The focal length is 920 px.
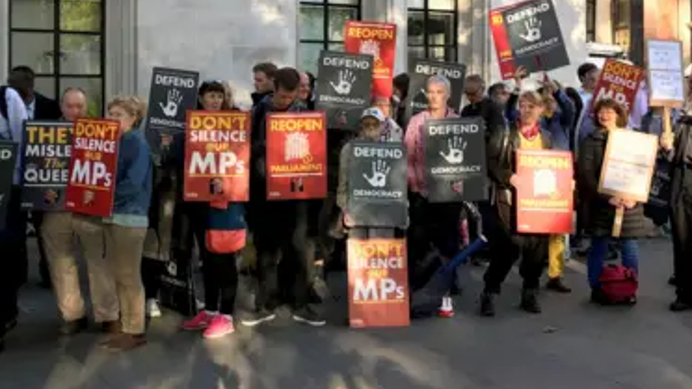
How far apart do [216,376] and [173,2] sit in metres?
6.23

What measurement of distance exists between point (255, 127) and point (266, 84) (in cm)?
111

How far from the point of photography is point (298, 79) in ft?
23.1

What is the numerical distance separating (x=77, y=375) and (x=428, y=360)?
2.25m

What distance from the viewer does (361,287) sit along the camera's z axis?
695 centimetres

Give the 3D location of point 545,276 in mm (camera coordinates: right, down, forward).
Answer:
(1930, 785, 8951)

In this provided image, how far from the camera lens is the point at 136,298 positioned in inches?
254

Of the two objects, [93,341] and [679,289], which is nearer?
[93,341]

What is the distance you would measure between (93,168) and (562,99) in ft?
16.7

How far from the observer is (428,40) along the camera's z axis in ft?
44.0

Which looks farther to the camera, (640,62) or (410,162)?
(640,62)

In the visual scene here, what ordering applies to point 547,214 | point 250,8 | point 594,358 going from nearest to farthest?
point 594,358, point 547,214, point 250,8

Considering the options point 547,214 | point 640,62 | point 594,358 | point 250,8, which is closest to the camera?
point 594,358

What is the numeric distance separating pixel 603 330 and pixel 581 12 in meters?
8.24

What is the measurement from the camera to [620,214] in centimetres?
765

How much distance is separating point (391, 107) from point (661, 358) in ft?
13.0

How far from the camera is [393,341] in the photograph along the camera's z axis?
21.8ft

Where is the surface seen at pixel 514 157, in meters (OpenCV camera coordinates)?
(1.39, -0.31, 7.59)

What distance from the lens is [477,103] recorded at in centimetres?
868

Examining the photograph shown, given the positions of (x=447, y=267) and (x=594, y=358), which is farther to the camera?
(x=447, y=267)

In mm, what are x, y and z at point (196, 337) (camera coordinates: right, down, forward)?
(-1080, 1029, 6701)

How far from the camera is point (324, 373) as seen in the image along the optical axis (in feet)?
19.3

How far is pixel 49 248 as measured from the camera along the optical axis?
255 inches
